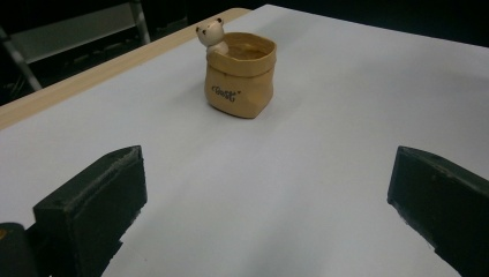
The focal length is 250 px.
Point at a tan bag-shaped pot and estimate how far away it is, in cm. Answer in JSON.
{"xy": [240, 70], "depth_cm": 25.8}
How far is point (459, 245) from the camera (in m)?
0.06
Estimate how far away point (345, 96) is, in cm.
34.5
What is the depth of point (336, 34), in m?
0.51
